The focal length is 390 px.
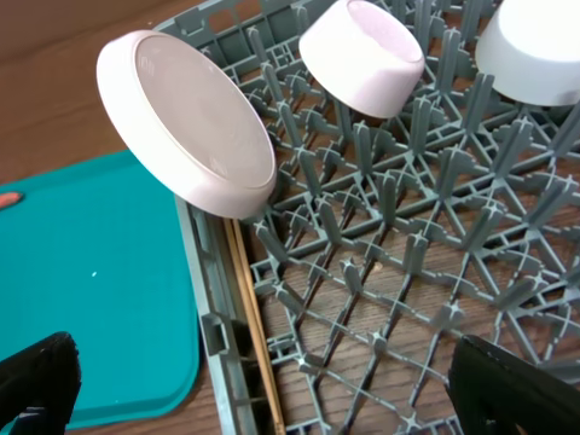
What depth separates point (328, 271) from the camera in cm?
37.0

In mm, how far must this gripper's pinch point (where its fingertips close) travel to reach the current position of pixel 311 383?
260

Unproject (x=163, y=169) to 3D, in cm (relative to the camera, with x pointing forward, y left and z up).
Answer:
(26.0, 8.6, 3.2)

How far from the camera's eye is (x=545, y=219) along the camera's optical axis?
31.3 centimetres

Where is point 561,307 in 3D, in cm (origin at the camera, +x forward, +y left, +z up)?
(31.3, -20.7, -6.9)

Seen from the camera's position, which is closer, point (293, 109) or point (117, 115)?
point (117, 115)

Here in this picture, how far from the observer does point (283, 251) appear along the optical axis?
1.193 feet

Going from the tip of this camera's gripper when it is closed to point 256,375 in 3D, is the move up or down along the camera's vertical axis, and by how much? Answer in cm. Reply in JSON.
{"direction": "down", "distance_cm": 9.9}

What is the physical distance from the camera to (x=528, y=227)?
0.335 metres

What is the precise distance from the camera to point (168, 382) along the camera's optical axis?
0.365m

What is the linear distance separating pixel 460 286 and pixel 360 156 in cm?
14.0

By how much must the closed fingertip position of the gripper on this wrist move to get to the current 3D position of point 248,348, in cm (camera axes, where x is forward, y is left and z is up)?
(23.9, 2.9, -7.7)

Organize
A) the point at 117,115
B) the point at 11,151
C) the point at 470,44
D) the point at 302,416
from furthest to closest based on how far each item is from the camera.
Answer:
the point at 11,151 > the point at 470,44 > the point at 302,416 > the point at 117,115

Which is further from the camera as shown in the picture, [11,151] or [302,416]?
[11,151]

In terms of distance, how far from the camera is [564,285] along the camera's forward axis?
1.040 ft

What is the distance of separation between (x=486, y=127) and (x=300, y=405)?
30.5cm

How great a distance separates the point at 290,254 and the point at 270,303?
0.165ft

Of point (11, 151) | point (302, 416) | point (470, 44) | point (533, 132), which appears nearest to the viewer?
point (302, 416)

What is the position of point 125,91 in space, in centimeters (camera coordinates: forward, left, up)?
(25.5, 11.1, 8.5)

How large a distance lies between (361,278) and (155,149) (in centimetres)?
21.5

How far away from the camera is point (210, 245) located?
34.1 centimetres

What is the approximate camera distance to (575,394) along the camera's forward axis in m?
0.070

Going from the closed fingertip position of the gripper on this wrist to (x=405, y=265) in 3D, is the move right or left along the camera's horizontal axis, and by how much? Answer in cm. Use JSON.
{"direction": "right", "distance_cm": 10.4}

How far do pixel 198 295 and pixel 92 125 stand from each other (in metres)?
0.372

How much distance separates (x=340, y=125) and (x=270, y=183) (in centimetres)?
10.7

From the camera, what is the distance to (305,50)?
13.68 inches

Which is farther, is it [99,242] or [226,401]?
[99,242]
